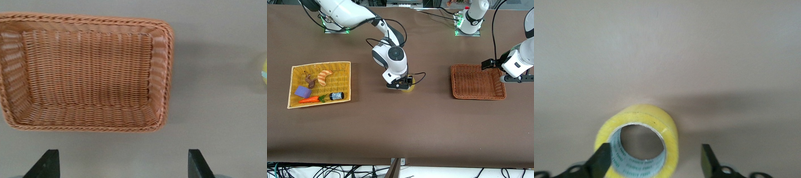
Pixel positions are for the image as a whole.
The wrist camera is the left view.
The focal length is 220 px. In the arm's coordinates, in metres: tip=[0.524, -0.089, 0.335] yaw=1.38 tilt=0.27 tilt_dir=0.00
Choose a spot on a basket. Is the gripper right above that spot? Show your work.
Basket: at (168, 75)
Where the gripper would land: (124, 49)
Gap right in the image ~ 0.084 m
Gap up in the image ~ -0.040 m
Image right, in the arm's axes = (cos(yaw), sin(yaw)) = (cos(1.38), sin(1.38)) = (0.190, 0.982)
Image up, in the arm's axes = (-sin(yaw), cos(yaw)) = (-0.982, 0.190)
Move = gap right * image right + gap up * image up = 0.084 * (0.190, 0.982) + (-0.040) * (-0.982, 0.190) = (0.055, 0.075) m
Goal = tip + move = (0.524, -0.089) + (0.055, 0.075) = (0.579, -0.014) m
Distance to move = sqrt(0.055**2 + 0.075**2) = 0.093 m
Lined up (within 0.02 m)? 0.093 >= 0.02, so no
